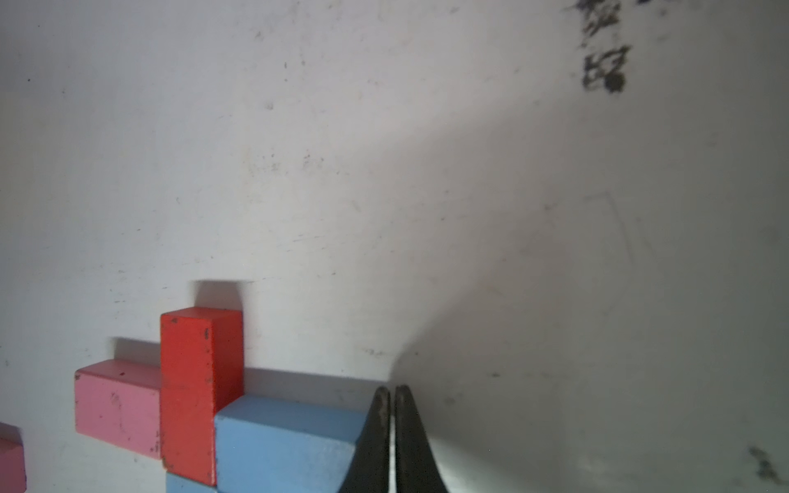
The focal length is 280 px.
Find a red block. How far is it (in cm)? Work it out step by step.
Position in the image: (201, 332)
Edges: (160, 396), (240, 396)
Span in pixels = 240 - 160 = 80 px
Real span ≈ 3.3 cm
Distance from the camera = focal length × real span / span in pixels = 280 × 3.3 / 80 = 11.6 cm
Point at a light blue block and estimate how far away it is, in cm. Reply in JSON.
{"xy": [286, 445], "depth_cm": 9.6}
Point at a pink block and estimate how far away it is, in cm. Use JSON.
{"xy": [116, 385], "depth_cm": 12.4}
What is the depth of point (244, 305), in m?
0.118
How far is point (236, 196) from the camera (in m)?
0.119
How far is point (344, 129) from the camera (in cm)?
10.3
